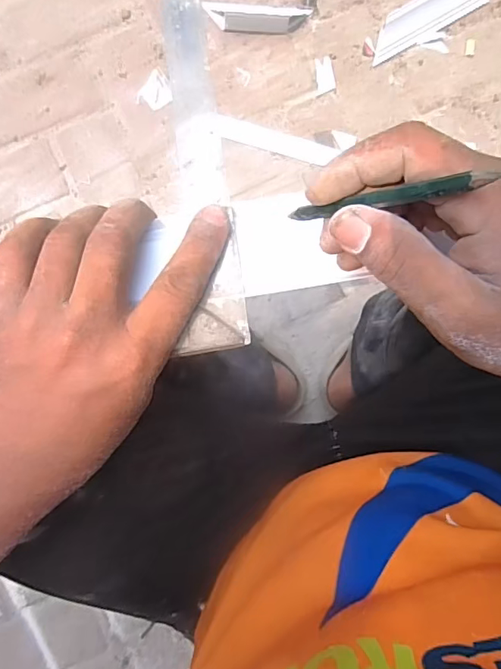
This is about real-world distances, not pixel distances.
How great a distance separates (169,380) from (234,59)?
0.567 metres

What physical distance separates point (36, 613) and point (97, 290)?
2.270 ft

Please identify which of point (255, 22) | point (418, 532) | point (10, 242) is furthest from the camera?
point (255, 22)

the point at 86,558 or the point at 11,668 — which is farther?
the point at 11,668

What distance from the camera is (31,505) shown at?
248mm

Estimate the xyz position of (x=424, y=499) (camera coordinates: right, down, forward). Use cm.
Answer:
(12.7, 11.8, 35.7)

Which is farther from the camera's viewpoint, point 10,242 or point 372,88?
point 372,88

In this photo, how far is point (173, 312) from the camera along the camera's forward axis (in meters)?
0.249

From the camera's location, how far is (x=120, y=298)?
0.249 metres

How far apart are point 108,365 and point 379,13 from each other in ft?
2.527

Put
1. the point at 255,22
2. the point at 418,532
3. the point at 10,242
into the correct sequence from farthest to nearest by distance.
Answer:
the point at 255,22
the point at 418,532
the point at 10,242

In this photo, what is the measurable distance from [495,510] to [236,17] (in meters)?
0.741

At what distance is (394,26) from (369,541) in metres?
0.738

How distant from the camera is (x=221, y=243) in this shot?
27.1 centimetres

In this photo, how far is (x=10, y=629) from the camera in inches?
29.33

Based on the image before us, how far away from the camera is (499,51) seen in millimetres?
731

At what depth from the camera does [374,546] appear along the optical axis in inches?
13.02

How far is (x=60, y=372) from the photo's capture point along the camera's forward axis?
232mm

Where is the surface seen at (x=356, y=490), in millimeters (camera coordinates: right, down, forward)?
(81, 116, 376)

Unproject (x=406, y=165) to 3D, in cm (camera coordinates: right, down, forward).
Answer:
(6.2, -6.8, 18.9)

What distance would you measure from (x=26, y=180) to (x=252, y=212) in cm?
61.0

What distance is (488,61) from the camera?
28.74 inches

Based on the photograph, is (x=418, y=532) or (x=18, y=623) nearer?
(x=418, y=532)
